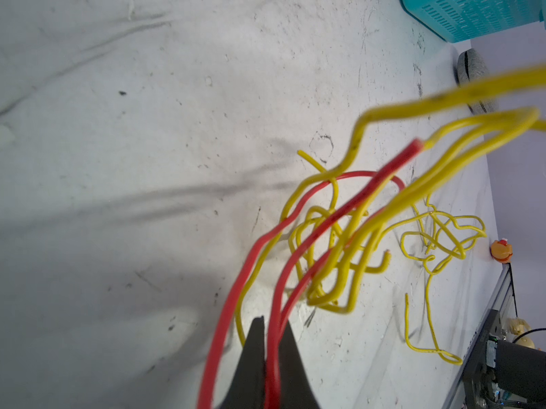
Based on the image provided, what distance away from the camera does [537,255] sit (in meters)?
0.53

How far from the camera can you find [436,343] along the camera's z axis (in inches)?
9.94

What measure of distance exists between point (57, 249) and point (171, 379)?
0.202 ft

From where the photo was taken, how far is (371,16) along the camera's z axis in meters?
0.22

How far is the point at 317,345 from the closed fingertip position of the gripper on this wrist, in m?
0.06

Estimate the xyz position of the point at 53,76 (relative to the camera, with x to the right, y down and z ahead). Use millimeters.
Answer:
(-73, -40, 75)

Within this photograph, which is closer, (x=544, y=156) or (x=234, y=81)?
(x=234, y=81)

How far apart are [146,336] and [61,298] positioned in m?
0.03

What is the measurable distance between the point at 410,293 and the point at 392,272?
0.134 feet

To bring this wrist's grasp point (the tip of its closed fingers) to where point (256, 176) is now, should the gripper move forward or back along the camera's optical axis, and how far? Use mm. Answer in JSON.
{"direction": "forward", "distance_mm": 27}

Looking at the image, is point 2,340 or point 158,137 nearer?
point 2,340

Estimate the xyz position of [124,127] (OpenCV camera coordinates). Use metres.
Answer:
(-0.056, -0.027, 0.086)

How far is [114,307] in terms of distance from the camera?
81 millimetres

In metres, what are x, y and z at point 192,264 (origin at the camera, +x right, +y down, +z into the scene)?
(-0.034, 0.024, 0.099)

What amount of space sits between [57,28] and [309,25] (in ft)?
0.46

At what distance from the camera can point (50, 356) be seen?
71mm

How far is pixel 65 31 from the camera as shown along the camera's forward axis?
0.255 ft

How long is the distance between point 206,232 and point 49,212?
0.171 ft

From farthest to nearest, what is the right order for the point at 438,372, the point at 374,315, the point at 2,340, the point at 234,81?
the point at 438,372 > the point at 374,315 > the point at 234,81 > the point at 2,340

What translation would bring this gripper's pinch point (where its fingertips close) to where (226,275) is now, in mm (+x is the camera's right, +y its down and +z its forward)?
(-21, -19, 13)

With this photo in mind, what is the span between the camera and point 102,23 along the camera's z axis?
85 mm

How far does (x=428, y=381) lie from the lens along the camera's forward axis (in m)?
0.23

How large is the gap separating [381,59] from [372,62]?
0.02m

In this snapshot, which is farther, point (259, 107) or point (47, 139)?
point (259, 107)

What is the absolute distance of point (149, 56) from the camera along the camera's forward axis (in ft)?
0.31

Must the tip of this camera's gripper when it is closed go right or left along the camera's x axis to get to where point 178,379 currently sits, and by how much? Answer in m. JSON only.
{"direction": "left", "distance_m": 0.036}

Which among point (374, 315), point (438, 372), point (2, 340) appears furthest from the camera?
point (438, 372)
